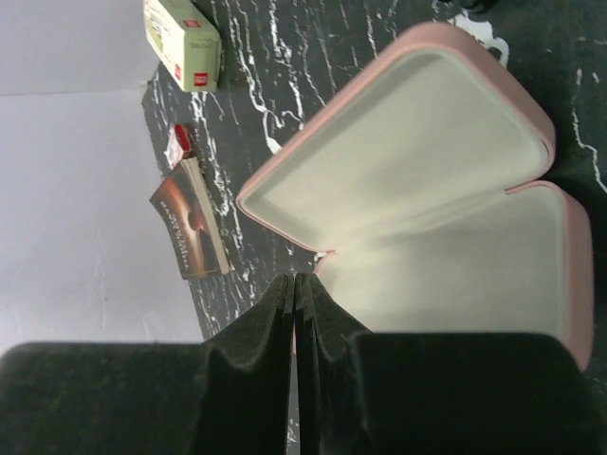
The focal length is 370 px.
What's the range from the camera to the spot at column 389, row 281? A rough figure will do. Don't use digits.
twenty centimetres

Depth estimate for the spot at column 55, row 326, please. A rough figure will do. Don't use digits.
fifty-five centimetres

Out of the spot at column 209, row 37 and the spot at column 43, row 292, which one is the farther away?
the spot at column 43, row 292

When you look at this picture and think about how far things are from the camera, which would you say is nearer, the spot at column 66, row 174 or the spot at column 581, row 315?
the spot at column 581, row 315

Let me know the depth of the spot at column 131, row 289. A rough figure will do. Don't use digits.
sixty-one centimetres

